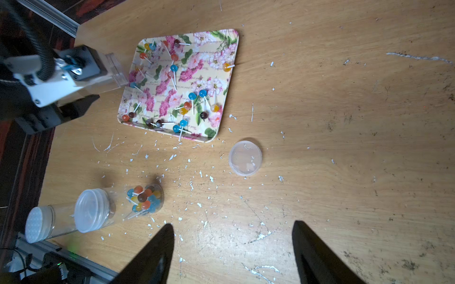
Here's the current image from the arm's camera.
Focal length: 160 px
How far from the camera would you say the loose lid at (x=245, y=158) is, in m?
0.268 m
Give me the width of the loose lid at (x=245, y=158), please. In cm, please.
5.9 cm
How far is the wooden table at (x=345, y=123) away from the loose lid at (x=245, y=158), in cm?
15.1 cm
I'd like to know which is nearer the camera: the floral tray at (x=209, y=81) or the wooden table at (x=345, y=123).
the wooden table
